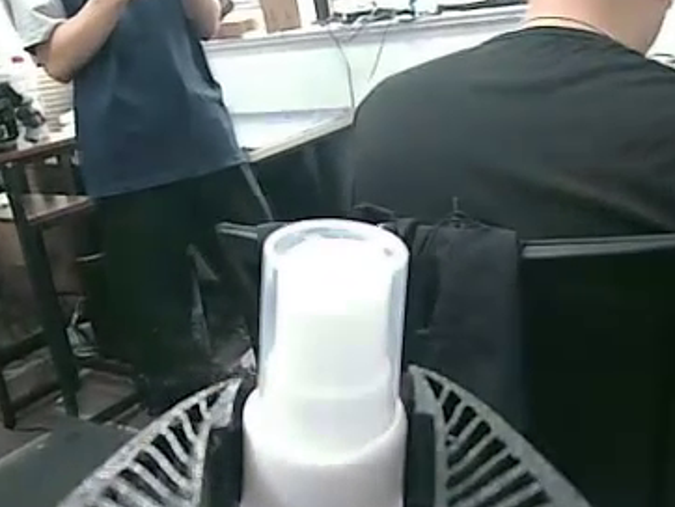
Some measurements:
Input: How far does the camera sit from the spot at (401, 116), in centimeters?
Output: 82.2 centimeters
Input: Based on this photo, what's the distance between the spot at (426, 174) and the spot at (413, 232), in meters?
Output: 0.090 meters
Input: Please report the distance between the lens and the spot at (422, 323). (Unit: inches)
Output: 27.9 inches
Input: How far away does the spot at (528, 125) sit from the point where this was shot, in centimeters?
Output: 74.7 centimeters
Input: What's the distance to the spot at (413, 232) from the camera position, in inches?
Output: 28.4 inches
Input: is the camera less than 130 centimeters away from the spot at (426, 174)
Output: yes
